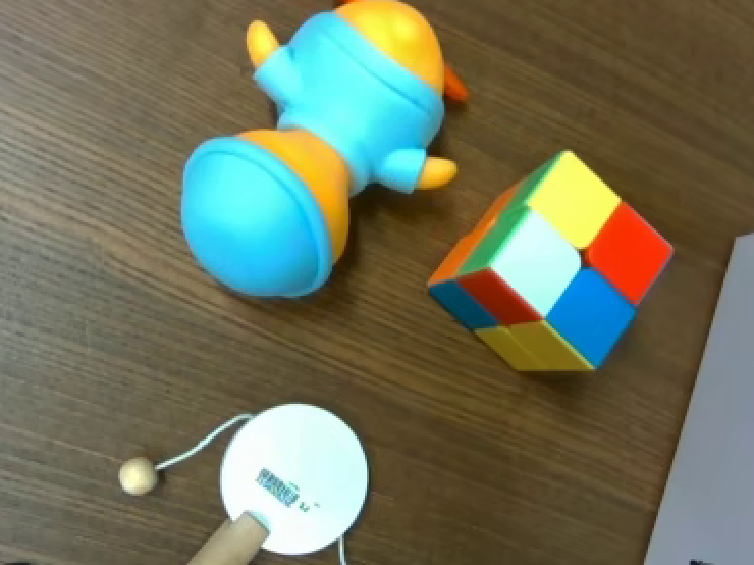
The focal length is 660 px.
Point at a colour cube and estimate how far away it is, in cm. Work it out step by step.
Position in the image: (543, 280)
Edge pixels: (492, 345), (620, 203)
Apparent size = √((620 - 492)² + (345 - 203)²) = 191 px
True size ≈ 6.4 cm
Depth = focal length · true size / apparent size = 660 · 6.4 / 191 = 22.1 cm
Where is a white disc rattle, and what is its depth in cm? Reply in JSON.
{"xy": [294, 470], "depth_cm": 22.1}
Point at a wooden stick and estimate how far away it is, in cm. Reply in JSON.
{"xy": [231, 547], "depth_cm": 21.0}
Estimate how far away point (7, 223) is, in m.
0.210
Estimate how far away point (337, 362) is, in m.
0.236
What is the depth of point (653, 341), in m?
0.272
